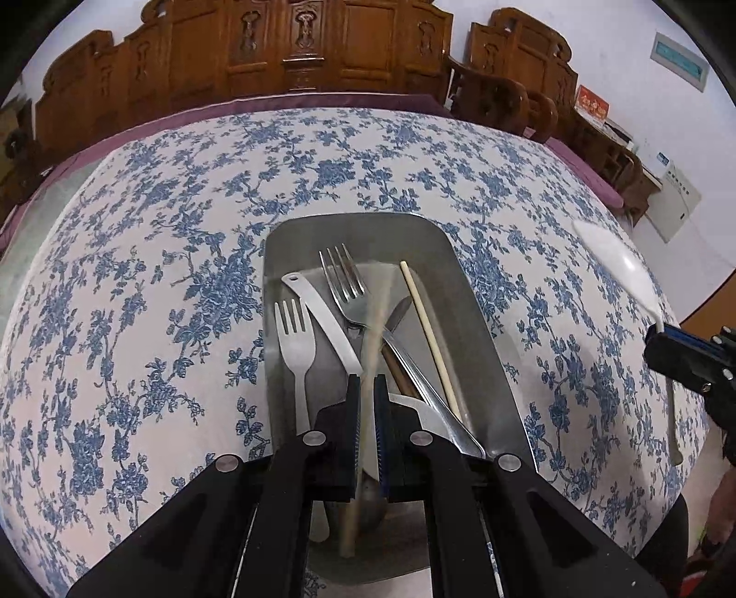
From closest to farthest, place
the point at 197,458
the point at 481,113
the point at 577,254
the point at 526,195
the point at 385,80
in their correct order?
1. the point at 197,458
2. the point at 577,254
3. the point at 526,195
4. the point at 481,113
5. the point at 385,80

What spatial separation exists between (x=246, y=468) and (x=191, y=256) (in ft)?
0.713

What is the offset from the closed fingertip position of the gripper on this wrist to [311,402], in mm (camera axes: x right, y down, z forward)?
(-34, 21, 36)

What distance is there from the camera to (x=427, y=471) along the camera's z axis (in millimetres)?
68

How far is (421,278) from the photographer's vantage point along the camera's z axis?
8.90 inches

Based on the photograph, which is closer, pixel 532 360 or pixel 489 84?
pixel 532 360

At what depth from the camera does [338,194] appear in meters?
0.282

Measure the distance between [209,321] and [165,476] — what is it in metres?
0.119

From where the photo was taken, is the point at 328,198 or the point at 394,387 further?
the point at 328,198

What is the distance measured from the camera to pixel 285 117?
15.75 inches

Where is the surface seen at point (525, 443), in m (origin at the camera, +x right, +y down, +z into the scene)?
(0.082, 0.067, 0.119)

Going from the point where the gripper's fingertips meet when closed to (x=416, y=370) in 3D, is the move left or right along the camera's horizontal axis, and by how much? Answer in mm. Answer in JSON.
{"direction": "right", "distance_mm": 32}

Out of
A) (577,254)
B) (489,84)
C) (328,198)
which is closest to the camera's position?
(328,198)

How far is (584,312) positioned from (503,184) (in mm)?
226

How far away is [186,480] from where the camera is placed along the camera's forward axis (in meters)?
0.128

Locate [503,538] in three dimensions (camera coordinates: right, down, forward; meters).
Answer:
(0.033, 0.055, 0.046)

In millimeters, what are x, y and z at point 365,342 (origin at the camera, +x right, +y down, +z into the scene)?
(-2, 19, 187)

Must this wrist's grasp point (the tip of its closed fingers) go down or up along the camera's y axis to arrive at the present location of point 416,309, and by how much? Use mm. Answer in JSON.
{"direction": "up", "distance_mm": 38}

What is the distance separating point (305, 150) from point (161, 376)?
1.062 feet

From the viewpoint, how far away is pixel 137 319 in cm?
17.7

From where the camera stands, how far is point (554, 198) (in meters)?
0.378

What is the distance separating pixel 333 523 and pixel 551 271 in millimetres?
315

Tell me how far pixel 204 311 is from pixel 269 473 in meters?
0.169

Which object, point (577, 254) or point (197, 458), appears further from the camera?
point (577, 254)

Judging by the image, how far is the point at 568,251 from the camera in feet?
0.982

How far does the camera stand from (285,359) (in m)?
0.177

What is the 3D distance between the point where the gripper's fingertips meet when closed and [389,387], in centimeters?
4.9
